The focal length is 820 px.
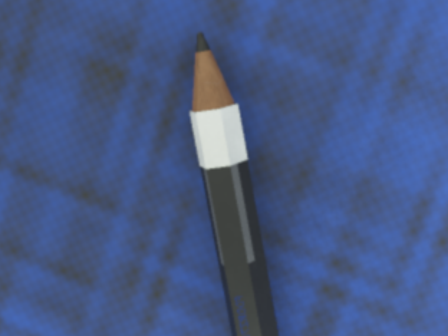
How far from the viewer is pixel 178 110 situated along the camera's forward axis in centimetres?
15.5

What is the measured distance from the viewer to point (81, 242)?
166 millimetres

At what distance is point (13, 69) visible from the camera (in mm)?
161

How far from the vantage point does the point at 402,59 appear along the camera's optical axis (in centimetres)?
14.2

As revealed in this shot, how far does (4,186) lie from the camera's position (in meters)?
0.168

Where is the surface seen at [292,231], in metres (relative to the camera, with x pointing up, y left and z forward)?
(-0.012, -0.013, 0.155)

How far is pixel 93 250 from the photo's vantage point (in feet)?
0.544

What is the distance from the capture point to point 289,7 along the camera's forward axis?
0.145m

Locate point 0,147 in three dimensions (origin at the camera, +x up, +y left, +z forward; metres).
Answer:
(0.004, 0.044, 0.166)

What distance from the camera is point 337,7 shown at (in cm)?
14.3

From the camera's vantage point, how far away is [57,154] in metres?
0.163

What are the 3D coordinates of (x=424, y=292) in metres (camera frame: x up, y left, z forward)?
(-0.023, -0.037, 0.151)
